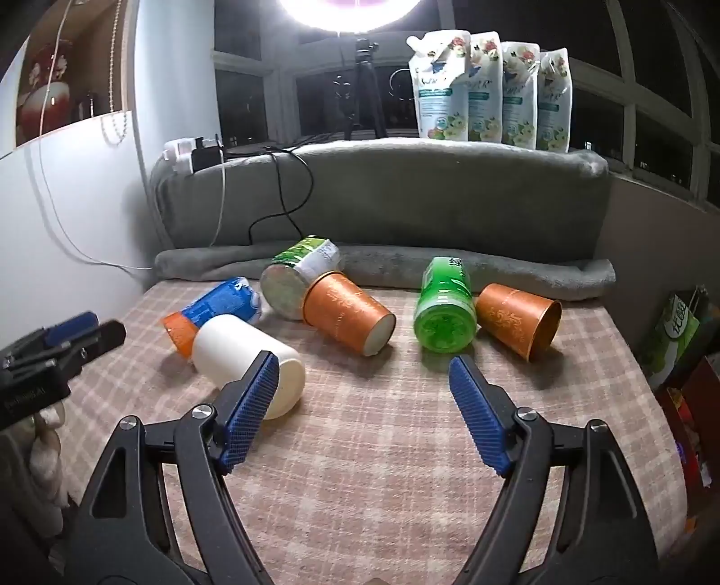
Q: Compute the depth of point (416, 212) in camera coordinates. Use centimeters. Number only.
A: 37.5
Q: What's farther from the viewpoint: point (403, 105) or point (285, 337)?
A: point (403, 105)
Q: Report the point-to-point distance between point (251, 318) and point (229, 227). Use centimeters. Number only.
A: 22.4
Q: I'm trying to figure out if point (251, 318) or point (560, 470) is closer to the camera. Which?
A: point (560, 470)
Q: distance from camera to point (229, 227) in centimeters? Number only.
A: 45.5
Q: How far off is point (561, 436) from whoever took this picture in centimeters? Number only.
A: 6.0
